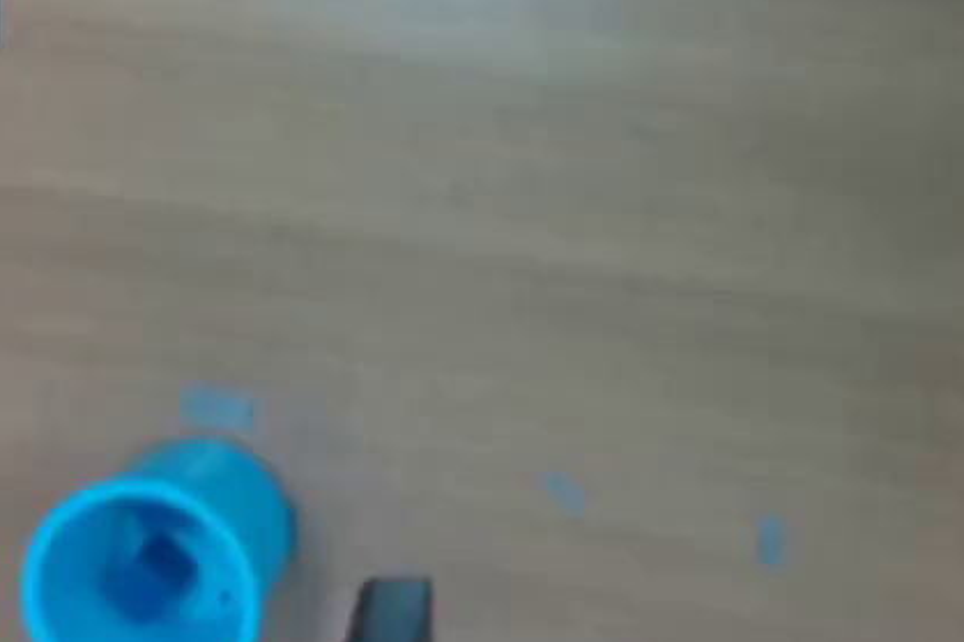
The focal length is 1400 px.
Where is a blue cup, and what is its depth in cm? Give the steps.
Location: (150, 569)
Opposite edges: (28, 555), (288, 555)
Size in pixels = 288 - 28 = 260 px
Physical size: about 10.5 cm
Distance = focal length * physical size / size in pixels = 1400 * 10.5 / 260 = 56.5 cm
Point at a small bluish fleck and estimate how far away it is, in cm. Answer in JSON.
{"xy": [560, 488], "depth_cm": 62.3}
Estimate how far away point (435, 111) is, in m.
0.60
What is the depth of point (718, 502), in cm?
61.6
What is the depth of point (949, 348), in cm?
59.5
